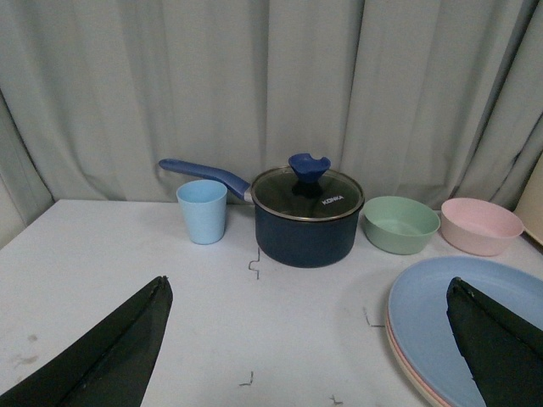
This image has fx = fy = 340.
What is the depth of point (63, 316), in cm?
41.9
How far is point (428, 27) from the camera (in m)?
0.453
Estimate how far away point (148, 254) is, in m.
0.524
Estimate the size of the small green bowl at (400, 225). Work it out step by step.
True size ≈ 11.9 cm
Edges: (362, 225), (439, 225)
Size in pixels = 439 − 362 = 77 px
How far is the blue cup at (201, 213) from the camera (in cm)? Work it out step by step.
True size ≈ 10.4 cm
Edges: (201, 180), (201, 243)
Size in pixels = 243 − 180 = 63 px
Distance = focal length × true size / size in pixels = 340 × 10.4 / 63 = 56.1 cm
